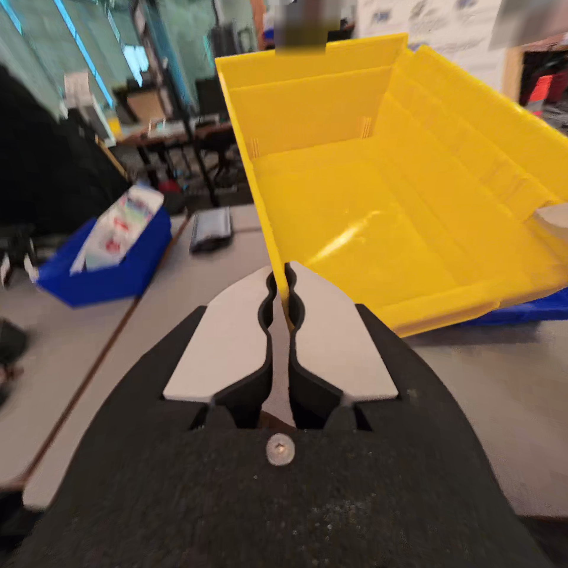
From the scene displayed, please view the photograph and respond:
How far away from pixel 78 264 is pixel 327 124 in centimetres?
56.7

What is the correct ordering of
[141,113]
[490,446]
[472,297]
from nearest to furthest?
1. [472,297]
2. [490,446]
3. [141,113]

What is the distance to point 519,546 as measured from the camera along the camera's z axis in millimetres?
40

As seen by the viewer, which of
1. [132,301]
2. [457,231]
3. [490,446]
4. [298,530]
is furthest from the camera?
[132,301]

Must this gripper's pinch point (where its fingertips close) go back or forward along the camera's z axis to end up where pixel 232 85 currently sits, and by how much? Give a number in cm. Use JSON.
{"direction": "forward", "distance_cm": 11.0}

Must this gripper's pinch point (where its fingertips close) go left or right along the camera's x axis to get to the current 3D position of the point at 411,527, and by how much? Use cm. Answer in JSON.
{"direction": "right", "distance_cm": 2.2}

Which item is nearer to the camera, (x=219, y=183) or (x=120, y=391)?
(x=120, y=391)

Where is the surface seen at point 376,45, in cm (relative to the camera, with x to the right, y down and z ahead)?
(9.8, -25.4, 25.4)

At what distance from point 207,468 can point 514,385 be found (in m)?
0.415

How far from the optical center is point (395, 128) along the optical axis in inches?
11.41

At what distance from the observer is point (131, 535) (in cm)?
3.9

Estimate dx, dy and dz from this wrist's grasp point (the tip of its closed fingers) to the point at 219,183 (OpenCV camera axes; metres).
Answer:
(-0.777, -1.198, 2.714)

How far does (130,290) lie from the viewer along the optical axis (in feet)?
1.816

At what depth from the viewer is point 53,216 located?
80.2 centimetres

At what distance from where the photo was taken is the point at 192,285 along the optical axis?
552 millimetres

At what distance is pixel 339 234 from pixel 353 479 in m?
0.232

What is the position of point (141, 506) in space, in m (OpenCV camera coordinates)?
(-0.025, 0.039, 0.042)

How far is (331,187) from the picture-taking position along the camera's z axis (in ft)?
0.944

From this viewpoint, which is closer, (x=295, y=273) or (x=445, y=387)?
(x=445, y=387)

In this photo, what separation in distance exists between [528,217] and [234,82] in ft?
0.975

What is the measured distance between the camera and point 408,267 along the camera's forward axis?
234mm

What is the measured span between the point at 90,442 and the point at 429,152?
0.330 meters

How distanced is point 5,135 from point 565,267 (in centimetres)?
117.5

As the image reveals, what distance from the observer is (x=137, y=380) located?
0.067m

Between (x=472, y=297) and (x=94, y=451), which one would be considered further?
(x=472, y=297)

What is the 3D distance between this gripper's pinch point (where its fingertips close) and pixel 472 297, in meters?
0.125

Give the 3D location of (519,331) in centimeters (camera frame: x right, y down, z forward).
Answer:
(35.1, 7.1, 35.6)
